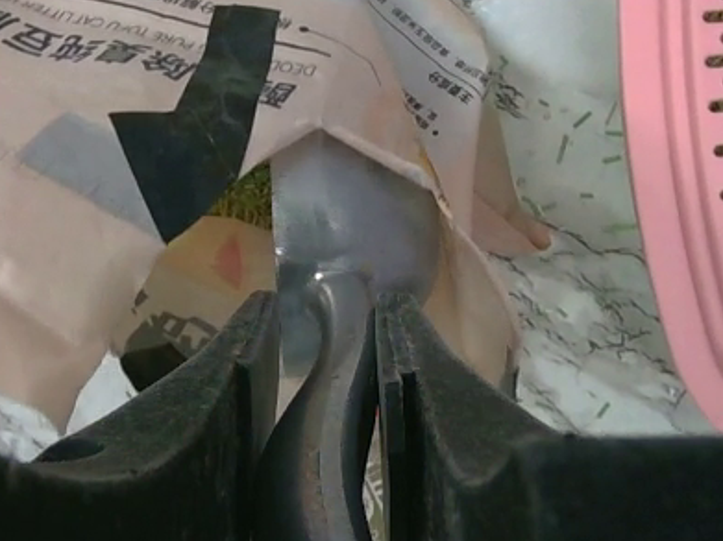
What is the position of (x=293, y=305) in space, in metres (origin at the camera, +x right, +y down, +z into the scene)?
(-0.014, 0.007, 0.151)

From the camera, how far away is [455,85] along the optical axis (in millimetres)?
244

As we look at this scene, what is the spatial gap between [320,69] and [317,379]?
3.36 inches

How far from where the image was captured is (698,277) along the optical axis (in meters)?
0.220

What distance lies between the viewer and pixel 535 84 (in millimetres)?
317

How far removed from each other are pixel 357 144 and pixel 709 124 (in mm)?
116

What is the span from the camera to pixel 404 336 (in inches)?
4.52

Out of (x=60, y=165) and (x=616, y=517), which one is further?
(x=60, y=165)

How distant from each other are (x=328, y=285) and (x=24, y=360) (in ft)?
0.194

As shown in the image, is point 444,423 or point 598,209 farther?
point 598,209

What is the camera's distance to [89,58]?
16.3cm

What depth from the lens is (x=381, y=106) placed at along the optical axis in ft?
0.578

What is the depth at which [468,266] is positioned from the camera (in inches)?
7.33

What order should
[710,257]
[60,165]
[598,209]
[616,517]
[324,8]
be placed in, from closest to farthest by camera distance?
[616,517] → [60,165] → [324,8] → [710,257] → [598,209]

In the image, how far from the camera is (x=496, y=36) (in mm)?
320

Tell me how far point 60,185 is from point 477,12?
240 mm

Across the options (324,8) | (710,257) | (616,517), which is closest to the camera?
(616,517)

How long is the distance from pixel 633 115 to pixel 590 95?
0.089 meters

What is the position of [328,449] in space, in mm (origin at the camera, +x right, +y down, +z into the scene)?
(-5, 25, 105)

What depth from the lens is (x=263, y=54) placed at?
0.576 feet

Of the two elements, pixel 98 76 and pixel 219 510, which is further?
pixel 98 76

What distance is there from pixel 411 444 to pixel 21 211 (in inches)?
3.18

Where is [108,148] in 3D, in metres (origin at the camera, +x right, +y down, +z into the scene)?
(-0.049, -0.024, 0.140)
